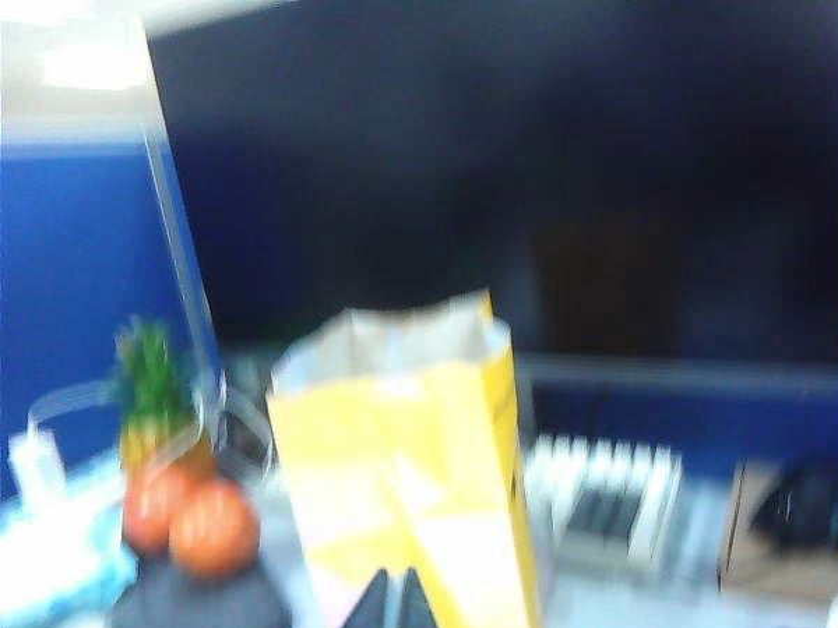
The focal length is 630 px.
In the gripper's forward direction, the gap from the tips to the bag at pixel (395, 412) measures 6.0 in.
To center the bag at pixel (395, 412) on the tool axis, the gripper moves 0.8 in left and 3.6 in down.
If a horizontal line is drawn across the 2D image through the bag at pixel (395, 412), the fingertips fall below it.
